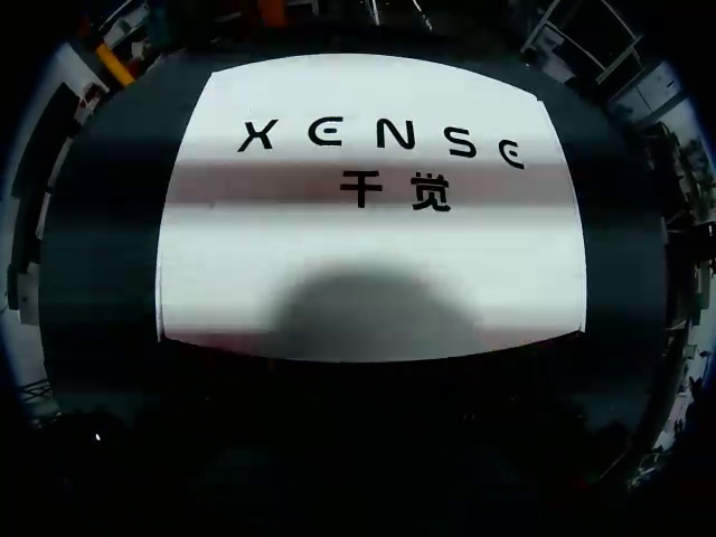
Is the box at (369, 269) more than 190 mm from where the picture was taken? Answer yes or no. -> no
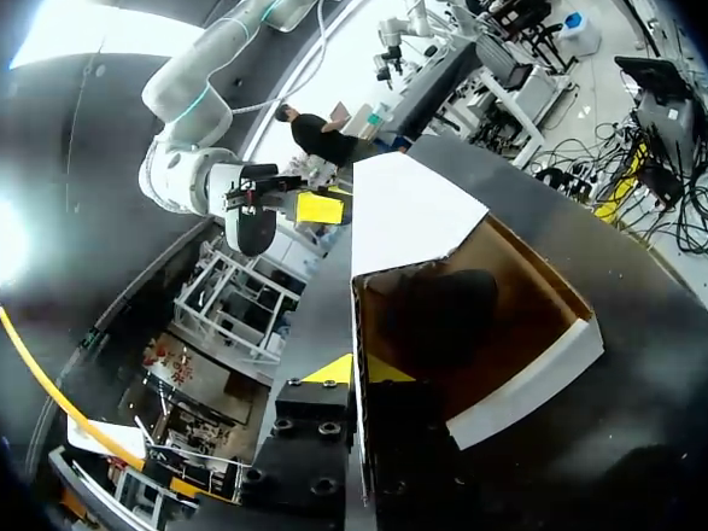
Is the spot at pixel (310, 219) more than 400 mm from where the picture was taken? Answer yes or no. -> no
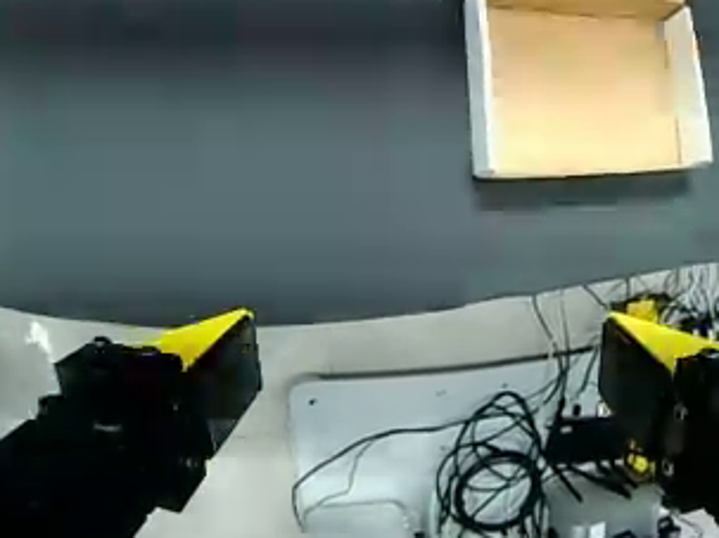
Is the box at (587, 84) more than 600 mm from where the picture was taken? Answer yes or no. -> no
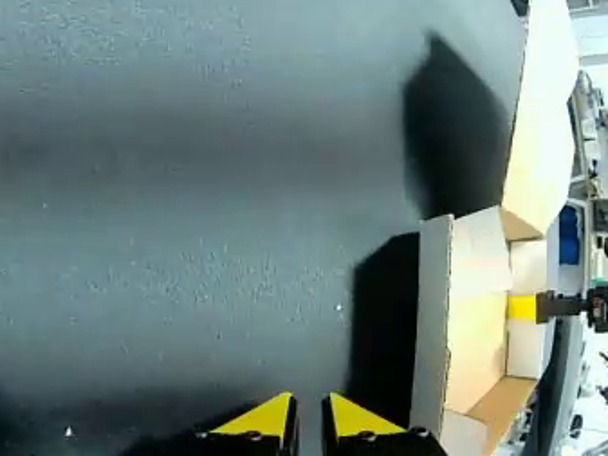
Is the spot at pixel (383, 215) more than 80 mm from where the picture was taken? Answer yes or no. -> yes
